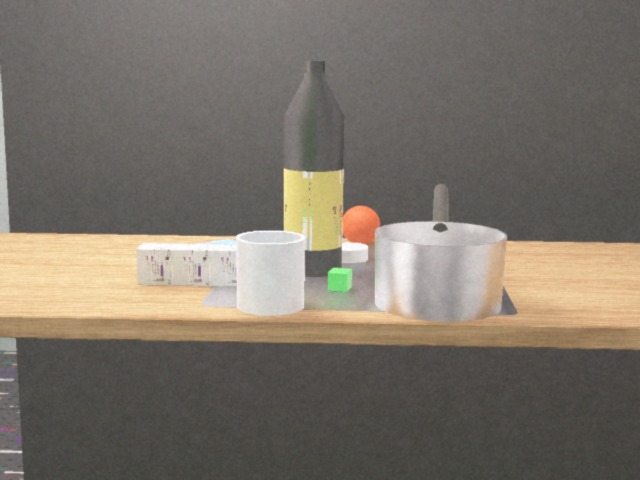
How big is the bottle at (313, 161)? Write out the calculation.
Actual span ≈ 31.1 cm
Edges: (313, 61), (313, 276)
Span in pixels = 276 - 61 = 215 px
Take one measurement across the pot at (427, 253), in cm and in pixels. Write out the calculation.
Actual span ≈ 16.3 cm
Edges: (375, 253), (505, 253)
Span in pixels = 505 - 375 = 130 px
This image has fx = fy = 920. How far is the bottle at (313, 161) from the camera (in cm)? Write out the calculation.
Distance from the camera = focal length · actual span / span in pixels = 920 · 31.1 / 215 = 133.1 cm
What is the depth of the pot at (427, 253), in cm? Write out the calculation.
Distance from the camera = focal length · actual span / span in pixels = 920 · 16.3 / 130 = 115.4 cm
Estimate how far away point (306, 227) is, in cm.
132.9
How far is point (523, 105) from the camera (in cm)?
184.5
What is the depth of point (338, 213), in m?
1.34
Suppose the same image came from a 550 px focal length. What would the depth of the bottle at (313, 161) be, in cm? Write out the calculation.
Distance from the camera = focal length · actual span / span in pixels = 550 · 31.1 / 215 = 79.6 cm
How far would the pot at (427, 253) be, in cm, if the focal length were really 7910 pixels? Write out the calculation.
Distance from the camera = focal length · actual span / span in pixels = 7910 · 16.3 / 130 = 991.8 cm
